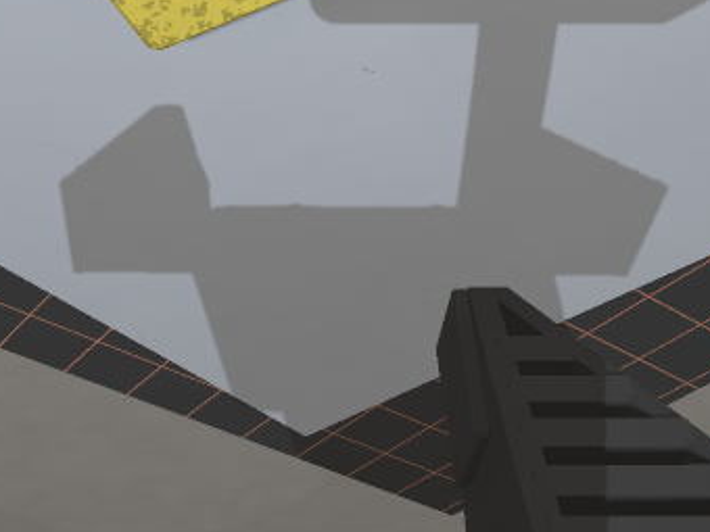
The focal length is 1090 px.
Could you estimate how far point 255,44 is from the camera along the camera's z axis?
1.025ft

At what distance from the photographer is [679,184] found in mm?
371

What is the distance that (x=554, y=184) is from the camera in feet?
1.206

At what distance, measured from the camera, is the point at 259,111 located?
33.4 cm

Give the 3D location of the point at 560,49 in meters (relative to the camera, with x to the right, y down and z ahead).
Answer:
(0.060, -0.064, 0.320)

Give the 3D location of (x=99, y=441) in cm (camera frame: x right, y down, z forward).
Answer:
(-48.0, 32.8, 204.2)

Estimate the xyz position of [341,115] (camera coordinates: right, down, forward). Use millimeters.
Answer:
(-4, -47, 337)

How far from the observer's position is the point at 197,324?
0.423m

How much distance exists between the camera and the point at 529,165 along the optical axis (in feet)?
1.180

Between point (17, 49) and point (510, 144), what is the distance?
0.515 ft

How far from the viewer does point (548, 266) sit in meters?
0.403

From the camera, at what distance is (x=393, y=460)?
0.515 meters

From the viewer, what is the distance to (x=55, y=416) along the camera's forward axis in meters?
1.966
